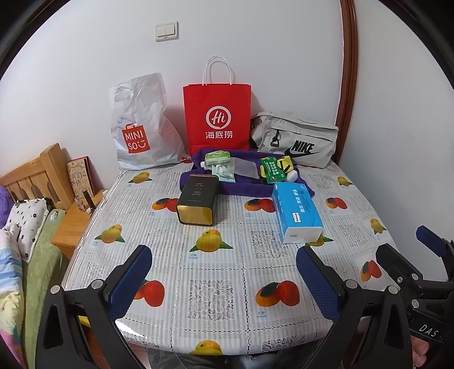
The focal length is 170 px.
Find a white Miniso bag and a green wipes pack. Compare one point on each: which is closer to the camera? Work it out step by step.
White Miniso bag: pixel (140, 125), depth ≈ 45.3 cm
Green wipes pack: pixel (217, 157), depth ≈ 50.1 cm
Comparison: 45.3 < 50.1
Closer: white Miniso bag
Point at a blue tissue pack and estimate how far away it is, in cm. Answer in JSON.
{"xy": [298, 211], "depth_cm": 34.9}
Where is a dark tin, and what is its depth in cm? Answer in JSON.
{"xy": [199, 200], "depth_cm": 36.9}
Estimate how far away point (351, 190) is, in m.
0.514
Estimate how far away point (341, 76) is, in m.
0.541
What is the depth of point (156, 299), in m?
0.254
